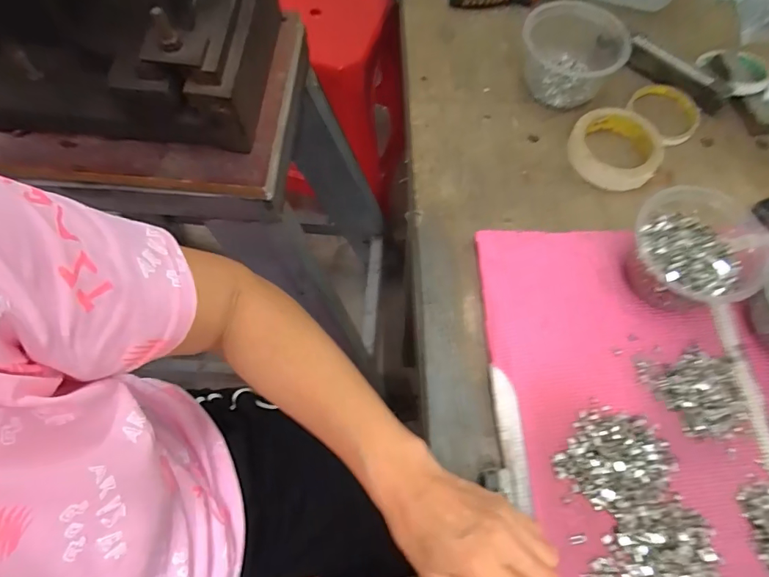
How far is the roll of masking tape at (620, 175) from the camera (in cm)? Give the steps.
Endpoints: (567, 149), (665, 149)
Physical size ≈ 10.7 cm
Size in the image = 665 - 567 = 98 px
Focal length ≈ 470 px
Depth = focal length × physical size / size in the image = 470 × 10.7 / 98 = 51.3 cm
